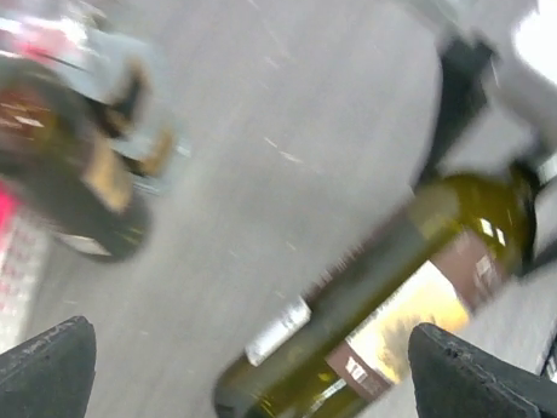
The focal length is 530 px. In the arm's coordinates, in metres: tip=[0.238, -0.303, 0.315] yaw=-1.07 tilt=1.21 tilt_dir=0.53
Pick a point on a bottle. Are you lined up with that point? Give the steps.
Bottle: at (26, 129)
Where the gripper would land if it went straight down: (270, 384)
Gap right in the image ≈ -0.129 m
Gap up in the image ≈ 0.130 m
Image right, in the arm's axes = (cos(yaw), sin(yaw)) = (cos(-1.07), sin(-1.07)) = (0.480, -0.877)
Image up, in the arm's axes = (-sin(yaw), cos(yaw)) = (0.877, 0.480)
Move = gap right × image right + gap up × image up = -0.129 × (0.480, -0.877) + 0.130 × (0.877, 0.480) = (0.052, 0.176) m
Target = tip + move = (0.238, -0.303) + (0.052, 0.176) = (0.290, -0.127) m
Length of the move = √(0.052² + 0.176²) = 0.184 m
Lined up (within 0.02 m)? 0.184 ≥ 0.02, so no
